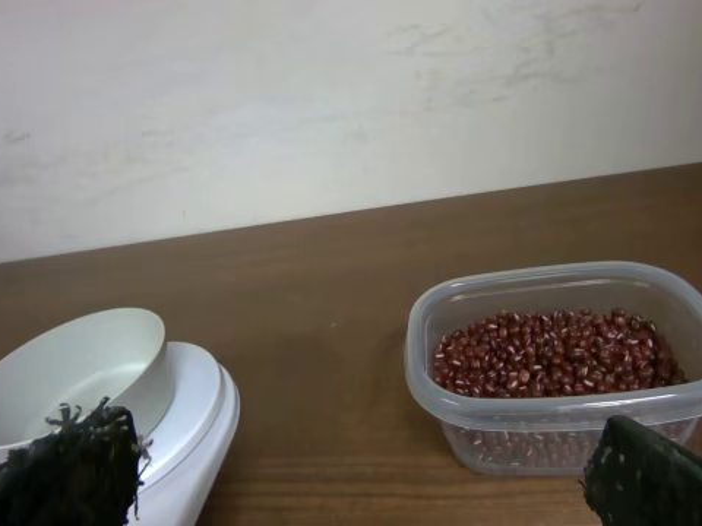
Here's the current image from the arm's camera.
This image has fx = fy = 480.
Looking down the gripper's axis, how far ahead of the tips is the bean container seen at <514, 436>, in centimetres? around 10.2 centimetres
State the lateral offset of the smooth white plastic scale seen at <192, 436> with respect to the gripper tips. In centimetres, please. left by 10.9 centimetres
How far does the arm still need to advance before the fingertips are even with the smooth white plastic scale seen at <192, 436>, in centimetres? around 14.3 centimetres
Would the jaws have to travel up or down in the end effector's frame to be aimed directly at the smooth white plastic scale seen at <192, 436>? down
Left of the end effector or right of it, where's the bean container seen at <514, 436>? right
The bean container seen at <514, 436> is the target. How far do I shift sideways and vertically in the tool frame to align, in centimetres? right by 6.8 centimetres and down by 10.0 centimetres
